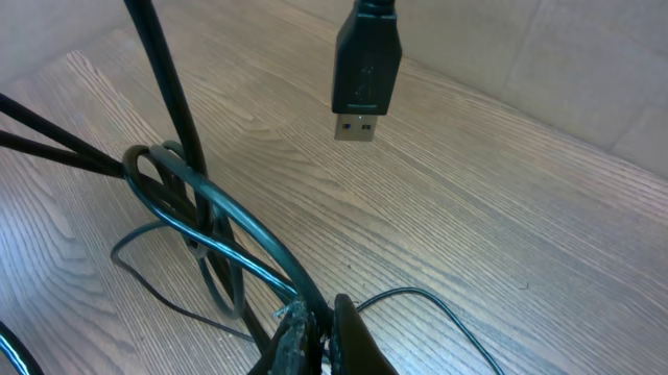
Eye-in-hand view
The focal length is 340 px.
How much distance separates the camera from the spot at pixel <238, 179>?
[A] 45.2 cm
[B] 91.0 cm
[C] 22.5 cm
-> A
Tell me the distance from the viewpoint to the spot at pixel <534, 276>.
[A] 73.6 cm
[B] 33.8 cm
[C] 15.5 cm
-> B
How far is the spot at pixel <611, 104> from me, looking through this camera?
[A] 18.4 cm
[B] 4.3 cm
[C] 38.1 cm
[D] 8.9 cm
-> C
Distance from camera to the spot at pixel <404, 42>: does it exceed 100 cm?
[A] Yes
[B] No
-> B
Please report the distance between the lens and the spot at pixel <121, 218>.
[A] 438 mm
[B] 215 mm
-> A
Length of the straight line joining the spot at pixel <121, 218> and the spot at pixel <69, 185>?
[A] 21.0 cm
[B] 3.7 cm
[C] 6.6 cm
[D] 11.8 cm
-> D
